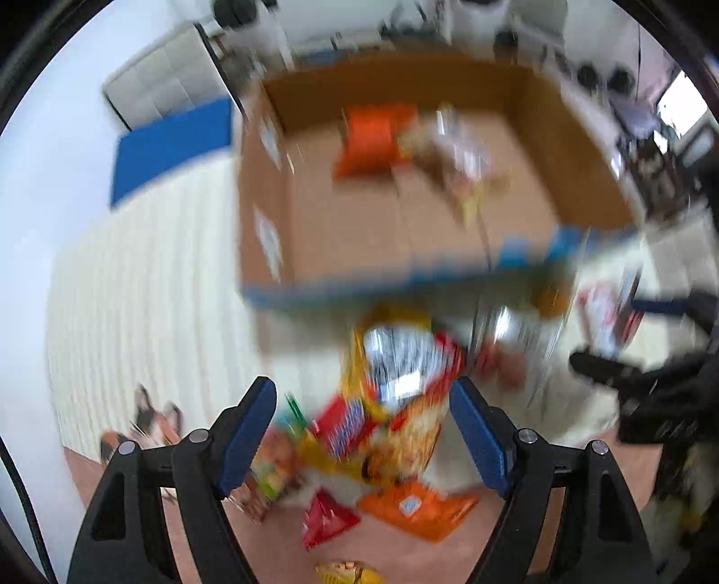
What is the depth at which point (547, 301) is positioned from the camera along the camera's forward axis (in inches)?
10.04

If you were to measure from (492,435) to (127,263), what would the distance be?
1.636 feet

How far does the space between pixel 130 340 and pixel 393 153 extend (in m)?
0.442

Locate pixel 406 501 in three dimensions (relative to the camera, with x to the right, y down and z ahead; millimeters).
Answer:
(49, 204, 226)

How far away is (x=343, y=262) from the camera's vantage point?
0.283m

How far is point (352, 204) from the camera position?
29.1 centimetres

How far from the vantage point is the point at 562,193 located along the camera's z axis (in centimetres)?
23.7

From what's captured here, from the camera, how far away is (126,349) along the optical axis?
0.304 metres

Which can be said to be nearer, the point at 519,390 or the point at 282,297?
the point at 282,297

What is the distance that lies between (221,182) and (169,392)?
0.298 meters

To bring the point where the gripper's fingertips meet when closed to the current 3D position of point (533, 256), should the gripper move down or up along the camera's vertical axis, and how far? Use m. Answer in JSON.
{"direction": "up", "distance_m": 0.070}

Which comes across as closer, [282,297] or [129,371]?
[282,297]

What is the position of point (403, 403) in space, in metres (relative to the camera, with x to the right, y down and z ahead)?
(0.042, 0.094, 0.243)

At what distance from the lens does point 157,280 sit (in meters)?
0.315

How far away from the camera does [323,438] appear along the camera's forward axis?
0.808ft

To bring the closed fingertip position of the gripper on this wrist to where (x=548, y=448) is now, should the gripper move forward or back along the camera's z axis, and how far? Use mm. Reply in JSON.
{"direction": "back", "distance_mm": 71}

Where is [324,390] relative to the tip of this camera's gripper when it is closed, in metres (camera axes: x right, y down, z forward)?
(-0.036, 0.058, 0.148)

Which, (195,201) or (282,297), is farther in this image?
(195,201)

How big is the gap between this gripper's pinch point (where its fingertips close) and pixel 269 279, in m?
0.131

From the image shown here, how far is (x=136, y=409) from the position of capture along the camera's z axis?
0.288 meters

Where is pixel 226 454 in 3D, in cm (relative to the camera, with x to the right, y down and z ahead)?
(-3.8, 4.3, 6.3)

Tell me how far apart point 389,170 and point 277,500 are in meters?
0.411

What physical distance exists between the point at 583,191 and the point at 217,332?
445 mm

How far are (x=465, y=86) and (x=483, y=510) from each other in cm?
51.7

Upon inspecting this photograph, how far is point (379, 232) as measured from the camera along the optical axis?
0.285 meters
